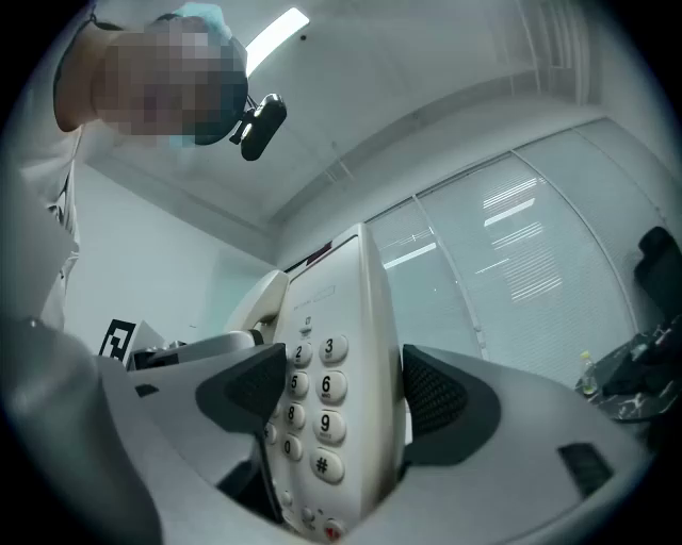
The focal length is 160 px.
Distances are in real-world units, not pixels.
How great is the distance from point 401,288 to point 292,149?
82.46 inches

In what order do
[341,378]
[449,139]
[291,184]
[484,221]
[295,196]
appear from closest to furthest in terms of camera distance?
[341,378] → [484,221] → [449,139] → [291,184] → [295,196]

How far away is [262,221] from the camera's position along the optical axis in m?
2.587

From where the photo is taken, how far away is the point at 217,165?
173.0 cm

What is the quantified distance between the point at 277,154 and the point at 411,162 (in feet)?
5.508

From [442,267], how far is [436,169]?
1015mm

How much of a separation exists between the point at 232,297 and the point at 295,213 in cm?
174.8

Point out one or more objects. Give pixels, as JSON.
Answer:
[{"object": "number keys", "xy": [329, 427]}]

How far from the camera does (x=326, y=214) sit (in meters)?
2.094

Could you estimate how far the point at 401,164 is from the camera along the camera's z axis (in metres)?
1.597

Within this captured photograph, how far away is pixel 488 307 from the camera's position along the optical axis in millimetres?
725

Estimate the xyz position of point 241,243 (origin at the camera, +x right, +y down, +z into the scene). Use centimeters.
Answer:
(-154.7, -38.0, 223.0)

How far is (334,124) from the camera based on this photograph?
1.514 m

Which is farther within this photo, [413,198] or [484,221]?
[413,198]

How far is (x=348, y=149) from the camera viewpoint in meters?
1.798

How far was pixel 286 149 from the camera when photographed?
174.5cm

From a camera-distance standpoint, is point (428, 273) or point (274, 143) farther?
point (274, 143)

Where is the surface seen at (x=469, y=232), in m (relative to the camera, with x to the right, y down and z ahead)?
(0.889, -0.247, 0.941)
